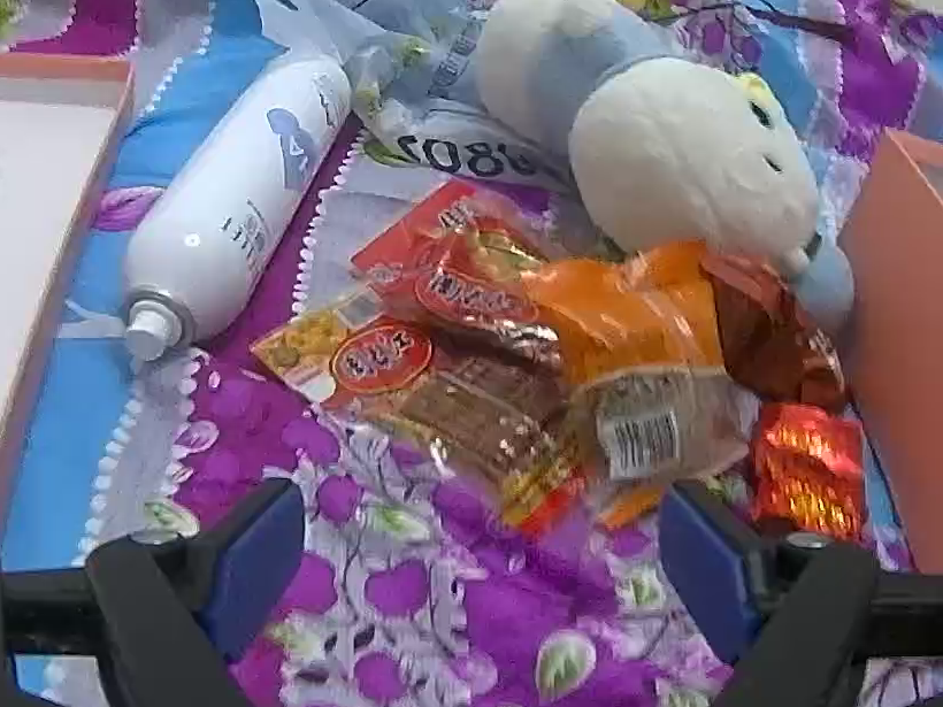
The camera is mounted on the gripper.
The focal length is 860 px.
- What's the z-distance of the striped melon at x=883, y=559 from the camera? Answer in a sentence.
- The camera can't see the striped melon from here.
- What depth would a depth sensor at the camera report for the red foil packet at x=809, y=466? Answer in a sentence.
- The depth of the red foil packet at x=809, y=466 is 37.0 cm.
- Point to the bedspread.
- x=395, y=609
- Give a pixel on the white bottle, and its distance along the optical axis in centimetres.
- x=245, y=208, 37.1 cm
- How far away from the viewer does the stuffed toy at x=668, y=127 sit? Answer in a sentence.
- The camera is separated from the stuffed toy at x=668, y=127 by 39.5 cm.
